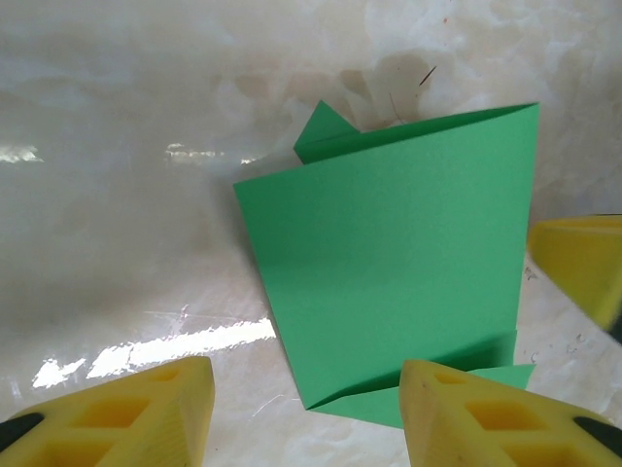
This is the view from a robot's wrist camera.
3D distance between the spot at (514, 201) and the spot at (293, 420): 4 inches.
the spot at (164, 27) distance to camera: 4 inches.
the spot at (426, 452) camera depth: 3 inches.
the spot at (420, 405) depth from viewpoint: 3 inches.
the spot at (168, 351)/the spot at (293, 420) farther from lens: The spot at (293, 420).
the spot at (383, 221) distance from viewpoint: 5 inches.
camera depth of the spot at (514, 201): 5 inches.
